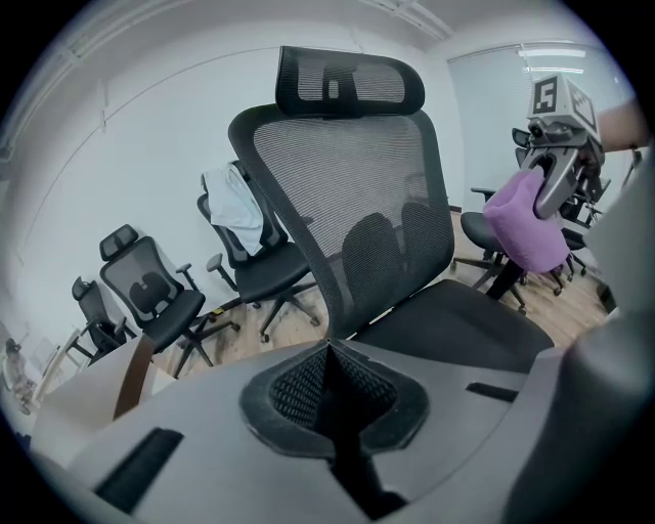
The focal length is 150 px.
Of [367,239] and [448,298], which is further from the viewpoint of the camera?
[448,298]

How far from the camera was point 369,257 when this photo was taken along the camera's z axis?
1.045 feet

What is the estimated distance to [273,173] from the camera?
23.3cm

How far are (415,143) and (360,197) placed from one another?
0.241m

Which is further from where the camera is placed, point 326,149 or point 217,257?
point 217,257

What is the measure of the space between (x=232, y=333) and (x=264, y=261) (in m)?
0.691

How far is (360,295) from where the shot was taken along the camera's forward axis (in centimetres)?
32.4

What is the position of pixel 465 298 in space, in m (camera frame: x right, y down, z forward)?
(0.434, 0.110, 0.390)

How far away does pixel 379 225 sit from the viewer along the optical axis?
0.314 meters

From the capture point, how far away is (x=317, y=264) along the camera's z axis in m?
0.272

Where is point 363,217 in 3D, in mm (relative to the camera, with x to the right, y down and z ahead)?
(72, -93, 300)

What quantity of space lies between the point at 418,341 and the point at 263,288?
69.3 centimetres

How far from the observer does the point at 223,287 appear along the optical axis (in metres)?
1.241

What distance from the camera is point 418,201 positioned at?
13.27 inches

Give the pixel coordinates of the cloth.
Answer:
[524,219]

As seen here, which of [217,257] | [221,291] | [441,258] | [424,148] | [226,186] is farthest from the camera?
[221,291]

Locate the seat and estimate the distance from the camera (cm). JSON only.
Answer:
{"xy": [460, 321], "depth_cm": 33.8}

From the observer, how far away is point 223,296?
4.179 feet

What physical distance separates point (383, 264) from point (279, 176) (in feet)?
0.894
